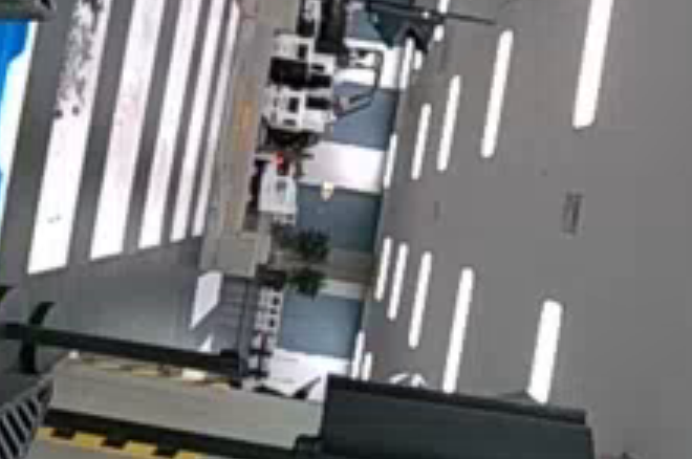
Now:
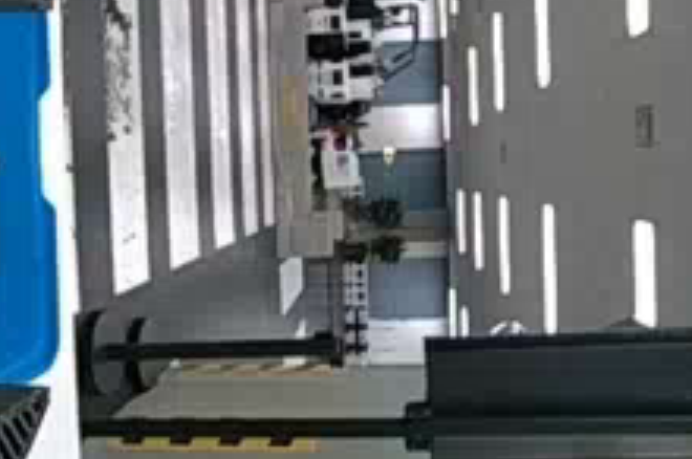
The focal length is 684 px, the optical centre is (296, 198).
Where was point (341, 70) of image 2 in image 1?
[298, 98]
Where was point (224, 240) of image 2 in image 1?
[149, 241]
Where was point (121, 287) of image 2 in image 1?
[35, 267]
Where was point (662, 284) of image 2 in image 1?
[560, 364]
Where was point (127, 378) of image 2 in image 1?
[20, 360]
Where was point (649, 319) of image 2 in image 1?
[542, 395]
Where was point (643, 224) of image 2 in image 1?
[552, 305]
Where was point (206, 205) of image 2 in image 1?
[138, 202]
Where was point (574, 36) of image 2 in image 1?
[523, 114]
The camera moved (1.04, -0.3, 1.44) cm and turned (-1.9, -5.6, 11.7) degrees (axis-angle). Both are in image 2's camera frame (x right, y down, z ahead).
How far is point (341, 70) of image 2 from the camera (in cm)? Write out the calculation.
In image 1: (298, 98)
Lens distortion: small
With the camera's turn undone = (298, 98) rotated by (1.9, 5.6, -11.7) degrees = (342, 69)
Shift in x = 342 - 341 = 1 px, too small to triangulate
Estimated depth ≈ 908.9 cm
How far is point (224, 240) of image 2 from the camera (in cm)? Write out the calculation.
In image 1: (149, 241)
Lens distortion: small
With the camera's turn undone = (149, 241) rotated by (1.9, 5.6, -11.7) degrees = (227, 240)
Shift in x = 227 - 224 = 3 px, too small to triangulate
Estimated depth ≈ 456.4 cm
